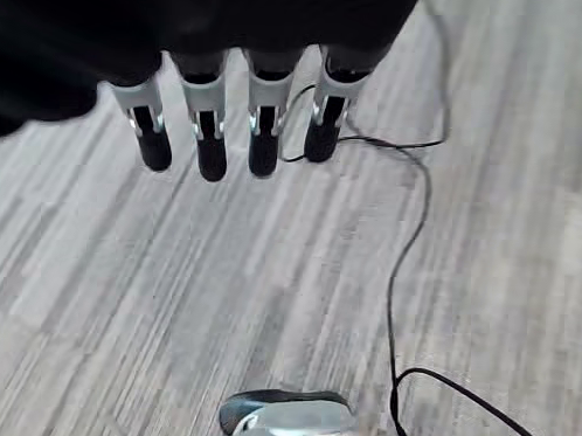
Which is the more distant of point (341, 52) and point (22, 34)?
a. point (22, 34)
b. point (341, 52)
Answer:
b.
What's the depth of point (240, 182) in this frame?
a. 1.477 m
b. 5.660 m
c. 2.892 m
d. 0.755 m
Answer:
d.
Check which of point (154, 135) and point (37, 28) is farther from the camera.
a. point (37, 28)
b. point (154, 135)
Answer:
b.
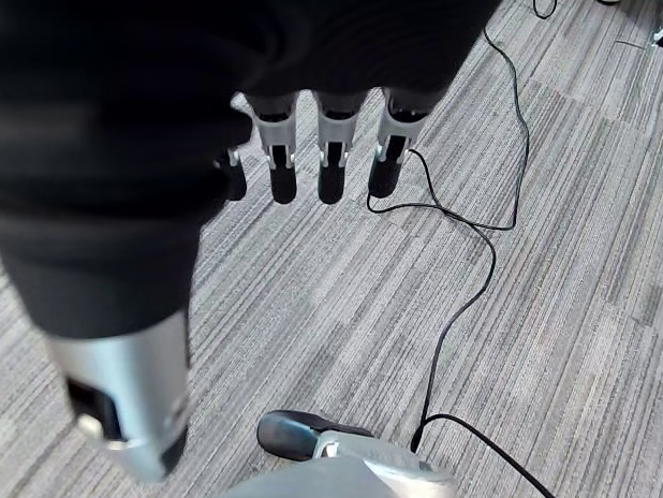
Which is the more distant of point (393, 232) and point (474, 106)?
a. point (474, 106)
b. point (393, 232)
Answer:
a.
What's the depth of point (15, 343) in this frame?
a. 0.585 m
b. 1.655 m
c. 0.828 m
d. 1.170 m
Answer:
a.
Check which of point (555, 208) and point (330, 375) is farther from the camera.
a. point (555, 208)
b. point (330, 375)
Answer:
a.
